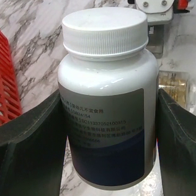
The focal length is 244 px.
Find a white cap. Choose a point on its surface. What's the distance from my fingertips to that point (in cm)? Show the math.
Where the fingertips would meet: pixel (113, 93), depth ≈ 14.9 cm
White cap: pixel (105, 35), depth ≈ 9.3 cm
Forward = object depth - fingertip depth = 9.3 - 14.9 = -5.6 cm
Right of the fingertips ≈ -0.1 cm
Down from the fingertips ≈ -2.9 cm
Straight-line distance = √(forward² + right² + down²) = √((-5.6)² + (-0.1)² + (-2.9)²) = 6.3 cm
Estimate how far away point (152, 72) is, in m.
0.108
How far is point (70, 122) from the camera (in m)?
0.116
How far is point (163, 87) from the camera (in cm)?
32.0
